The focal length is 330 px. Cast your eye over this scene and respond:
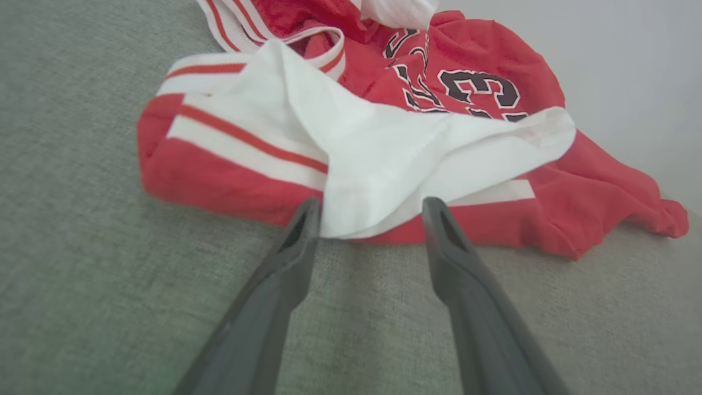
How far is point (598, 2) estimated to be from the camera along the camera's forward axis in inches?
17.03

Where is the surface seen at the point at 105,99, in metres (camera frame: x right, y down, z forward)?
(-0.098, -0.039, 0.130)

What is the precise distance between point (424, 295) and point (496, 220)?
0.05 m

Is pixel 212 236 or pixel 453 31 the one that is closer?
pixel 212 236

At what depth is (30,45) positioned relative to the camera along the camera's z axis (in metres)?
0.13

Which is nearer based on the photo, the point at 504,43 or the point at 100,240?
the point at 100,240

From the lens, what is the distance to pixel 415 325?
0.13 m

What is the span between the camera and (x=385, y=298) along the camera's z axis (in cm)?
12.8

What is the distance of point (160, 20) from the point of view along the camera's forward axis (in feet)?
0.56

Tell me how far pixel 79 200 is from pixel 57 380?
5.4 centimetres

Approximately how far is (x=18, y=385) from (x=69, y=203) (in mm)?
53

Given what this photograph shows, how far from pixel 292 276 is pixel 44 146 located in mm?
102

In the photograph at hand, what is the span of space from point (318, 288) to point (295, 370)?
0.091 ft

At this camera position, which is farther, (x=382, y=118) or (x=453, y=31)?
(x=453, y=31)

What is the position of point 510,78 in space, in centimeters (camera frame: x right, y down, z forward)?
(14.8, -11.0, 28.9)

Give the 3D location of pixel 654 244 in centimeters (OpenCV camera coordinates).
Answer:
(27.0, 4.2, 26.5)

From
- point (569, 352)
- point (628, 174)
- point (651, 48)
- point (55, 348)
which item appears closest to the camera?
point (55, 348)

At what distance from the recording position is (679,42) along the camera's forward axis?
0.45 meters

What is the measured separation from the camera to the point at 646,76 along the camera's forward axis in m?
0.49

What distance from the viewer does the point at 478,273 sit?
0.249ft

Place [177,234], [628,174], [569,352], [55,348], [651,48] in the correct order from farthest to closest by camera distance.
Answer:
[651,48], [628,174], [569,352], [177,234], [55,348]

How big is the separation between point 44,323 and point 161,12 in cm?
16.3

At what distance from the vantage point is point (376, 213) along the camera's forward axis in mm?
109
